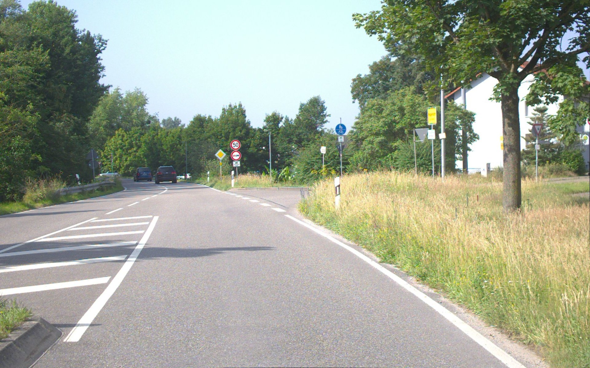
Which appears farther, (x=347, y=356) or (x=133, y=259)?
(x=133, y=259)

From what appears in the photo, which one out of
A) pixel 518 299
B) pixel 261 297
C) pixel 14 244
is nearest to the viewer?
pixel 518 299

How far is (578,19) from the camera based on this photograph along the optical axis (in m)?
21.9

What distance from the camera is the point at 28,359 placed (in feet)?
24.6

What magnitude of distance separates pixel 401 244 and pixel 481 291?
494 centimetres

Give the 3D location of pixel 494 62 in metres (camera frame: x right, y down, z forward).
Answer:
(3.91, -2.28, 20.50)

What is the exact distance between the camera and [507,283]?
9897 millimetres

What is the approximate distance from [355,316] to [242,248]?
6903 millimetres

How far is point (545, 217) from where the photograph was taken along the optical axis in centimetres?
1631

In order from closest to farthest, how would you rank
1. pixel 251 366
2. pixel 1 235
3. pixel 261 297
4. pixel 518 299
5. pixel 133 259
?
pixel 251 366 < pixel 518 299 < pixel 261 297 < pixel 133 259 < pixel 1 235

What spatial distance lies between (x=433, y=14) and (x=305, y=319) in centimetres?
1290

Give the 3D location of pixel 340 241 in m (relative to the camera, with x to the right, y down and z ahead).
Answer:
(0.81, 1.03, 17.84)

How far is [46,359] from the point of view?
7619 mm

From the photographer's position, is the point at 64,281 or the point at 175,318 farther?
the point at 64,281

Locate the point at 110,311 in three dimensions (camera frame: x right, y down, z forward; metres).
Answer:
(-1.72, 1.22, 9.90)

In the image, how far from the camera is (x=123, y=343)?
8.23 meters

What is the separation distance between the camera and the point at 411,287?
1182 cm

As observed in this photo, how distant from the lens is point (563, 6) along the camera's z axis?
1951 cm

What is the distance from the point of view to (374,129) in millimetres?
65813

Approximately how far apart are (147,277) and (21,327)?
14.0 feet

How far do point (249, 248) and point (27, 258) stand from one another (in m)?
3.49

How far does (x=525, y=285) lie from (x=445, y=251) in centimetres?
321

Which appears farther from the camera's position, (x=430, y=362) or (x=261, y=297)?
(x=261, y=297)
